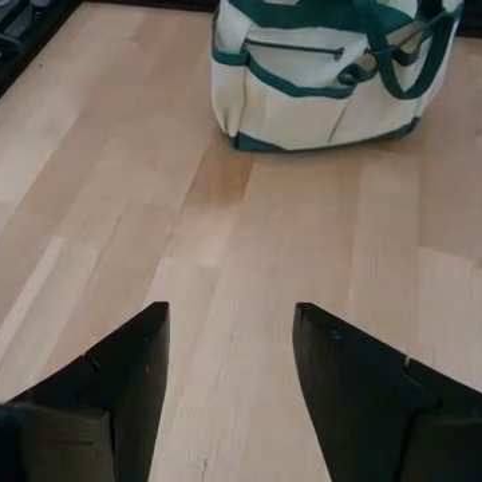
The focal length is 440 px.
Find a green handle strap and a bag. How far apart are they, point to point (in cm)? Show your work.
Green handle strap: pixel (443, 20), depth: about 29.4 cm
Bag: pixel (303, 52), depth: about 31.0 cm
Difference across the image: about 9.4 cm
Depth difference = 31.0 - 29.4 = 1.6 cm
Total distance = sqrt(difference across the image^2 + depth difference^2) = sqrt(9.4^2 + 1.6^2) = 9.5 cm
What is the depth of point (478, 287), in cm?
30.7
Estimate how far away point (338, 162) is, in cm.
38.5
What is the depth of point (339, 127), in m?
0.361
